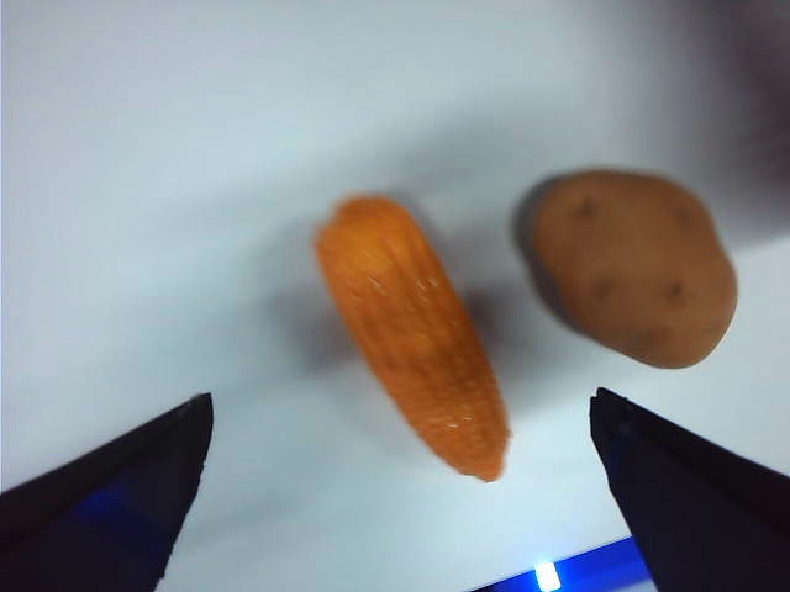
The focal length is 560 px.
Pushing the potato at column 632, row 265 from its right side in the image, would it travel toward the middle or the edge of the photo?
the middle
Which way would a fan aimed from the corn at column 414, row 337 at the potato at column 632, row 265 push the air, right or left as seen by the camera?
right
